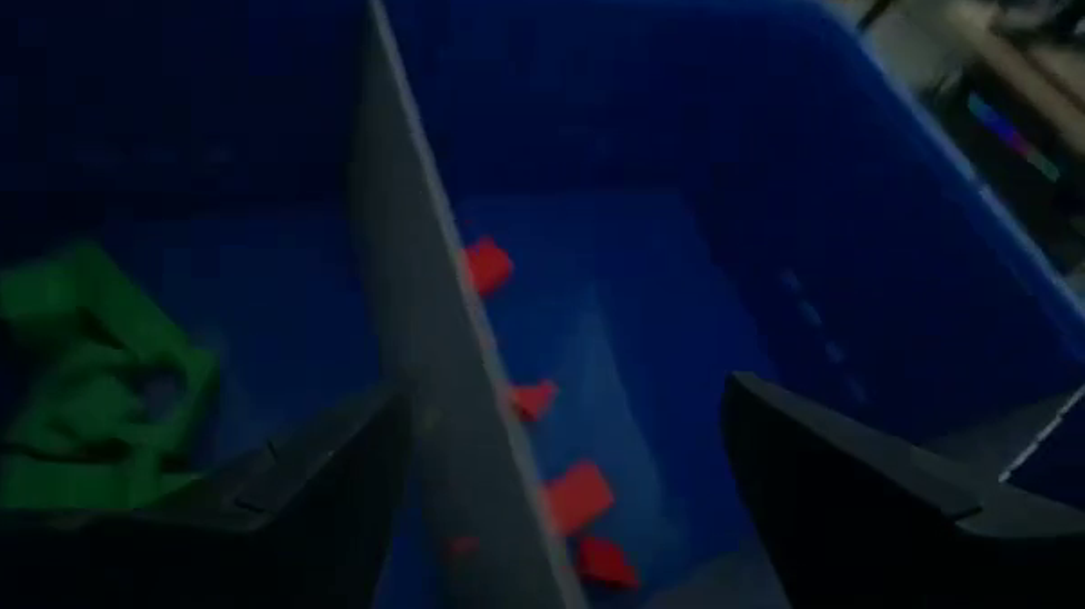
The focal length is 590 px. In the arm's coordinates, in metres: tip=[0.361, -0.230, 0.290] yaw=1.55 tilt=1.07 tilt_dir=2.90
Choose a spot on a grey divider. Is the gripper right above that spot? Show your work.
Grey divider: pixel (428, 346)
Spot straight below the gripper: (349, 605)
Error right in the picture ≈ 0.001 m
Error up in the picture ≈ 0.088 m
Picture right, in the arm's axes = (cos(yaw), sin(yaw)) = (cos(1.55), sin(1.55)) = (0.021, 1.000)
Picture up, in the arm's axes = (-sin(yaw), cos(yaw)) = (-1.000, 0.021)
Move = error right × picture right + error up × picture up = 0.001 × (0.021, 1.000) + 0.088 × (-1.000, 0.021) = (-0.088, 0.003) m
Target = tip + move = (0.361, -0.230) + (-0.088, 0.003) = (0.273, -0.227) m
Distance to move = √((-0.088)² + 0.003²) = 0.088 m
Lined up (within 0.02 m)? 0.088 ≥ 0.02, so no
